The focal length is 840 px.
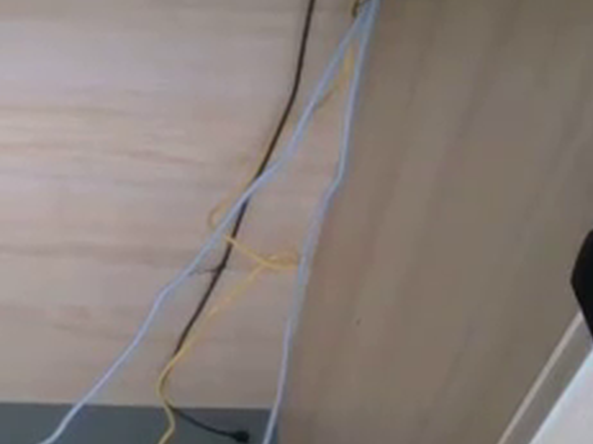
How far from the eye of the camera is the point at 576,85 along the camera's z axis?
47.6 centimetres

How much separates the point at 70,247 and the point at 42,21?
0.290 m

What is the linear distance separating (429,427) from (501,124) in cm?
22.4

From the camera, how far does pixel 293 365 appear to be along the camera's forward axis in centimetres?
112.3

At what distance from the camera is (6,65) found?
844mm

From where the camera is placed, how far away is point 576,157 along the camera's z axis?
1.529 ft

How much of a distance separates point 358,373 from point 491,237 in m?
0.309

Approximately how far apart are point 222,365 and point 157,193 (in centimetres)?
30.8

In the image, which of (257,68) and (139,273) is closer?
(257,68)

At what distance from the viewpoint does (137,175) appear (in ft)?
3.093

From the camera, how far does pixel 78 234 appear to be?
3.245ft

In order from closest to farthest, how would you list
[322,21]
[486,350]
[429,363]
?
[486,350] → [429,363] → [322,21]

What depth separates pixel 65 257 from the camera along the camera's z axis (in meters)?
1.012

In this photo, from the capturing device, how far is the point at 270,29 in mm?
844

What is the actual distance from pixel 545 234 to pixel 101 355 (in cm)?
77.0

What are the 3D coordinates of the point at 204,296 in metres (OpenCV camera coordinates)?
(-0.114, 0.095, 1.069)

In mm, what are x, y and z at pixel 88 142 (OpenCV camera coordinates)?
(-220, -82, 909)

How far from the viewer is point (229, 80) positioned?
2.876ft

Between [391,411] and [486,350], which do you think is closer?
[486,350]

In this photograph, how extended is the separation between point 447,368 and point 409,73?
257 millimetres

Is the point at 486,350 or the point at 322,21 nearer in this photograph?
the point at 486,350

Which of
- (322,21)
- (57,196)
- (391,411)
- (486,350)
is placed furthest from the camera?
(57,196)

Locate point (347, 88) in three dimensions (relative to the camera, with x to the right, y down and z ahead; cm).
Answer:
(4.9, -12.8, 87.5)
